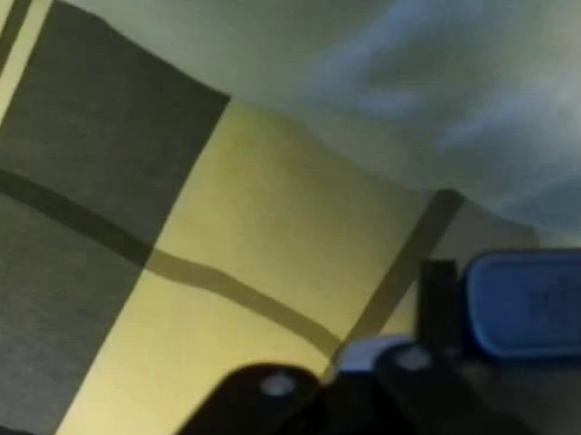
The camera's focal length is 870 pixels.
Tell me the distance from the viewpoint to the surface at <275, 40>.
0.207 metres.
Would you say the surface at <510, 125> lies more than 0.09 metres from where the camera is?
Yes.
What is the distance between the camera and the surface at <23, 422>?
0.333 metres.
